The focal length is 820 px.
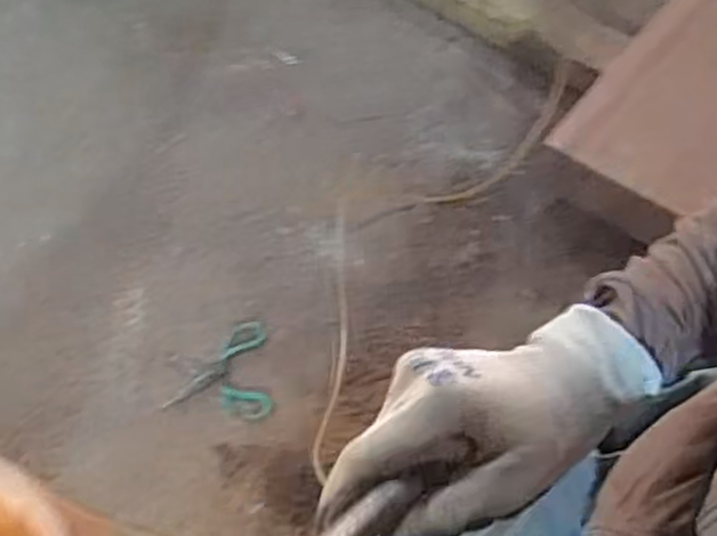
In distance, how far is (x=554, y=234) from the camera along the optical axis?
5.347ft

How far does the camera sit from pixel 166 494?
138.7 cm

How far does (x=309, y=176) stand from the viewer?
1741 mm

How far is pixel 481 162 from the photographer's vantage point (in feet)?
5.668

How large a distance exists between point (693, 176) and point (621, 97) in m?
0.201

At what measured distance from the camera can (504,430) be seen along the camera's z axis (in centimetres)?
35.4

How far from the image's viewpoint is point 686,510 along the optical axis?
43.0 cm

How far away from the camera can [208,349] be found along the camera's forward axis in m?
1.524

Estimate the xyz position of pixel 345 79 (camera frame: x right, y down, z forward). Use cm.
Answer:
(-3.2, -42.7, 185.9)

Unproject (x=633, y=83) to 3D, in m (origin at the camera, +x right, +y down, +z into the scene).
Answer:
(0.496, -0.335, 1.534)

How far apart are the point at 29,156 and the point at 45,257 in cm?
38.9

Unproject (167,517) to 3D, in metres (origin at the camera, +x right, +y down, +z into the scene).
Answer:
(-0.321, 0.418, 1.364)

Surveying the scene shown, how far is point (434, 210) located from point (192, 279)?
19.81 inches

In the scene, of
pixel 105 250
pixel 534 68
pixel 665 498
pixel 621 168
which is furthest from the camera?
pixel 534 68

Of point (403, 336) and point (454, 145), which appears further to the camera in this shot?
point (454, 145)

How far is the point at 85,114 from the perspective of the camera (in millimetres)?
1925

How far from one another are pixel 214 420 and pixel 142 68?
3.125 ft

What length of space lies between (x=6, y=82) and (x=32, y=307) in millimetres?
665

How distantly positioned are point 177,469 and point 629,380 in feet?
3.780

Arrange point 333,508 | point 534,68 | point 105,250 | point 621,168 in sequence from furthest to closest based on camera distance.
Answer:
point 534,68, point 105,250, point 621,168, point 333,508

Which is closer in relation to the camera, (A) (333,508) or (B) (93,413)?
(A) (333,508)

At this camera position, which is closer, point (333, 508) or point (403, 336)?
point (333, 508)

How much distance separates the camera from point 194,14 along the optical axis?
1.860 meters
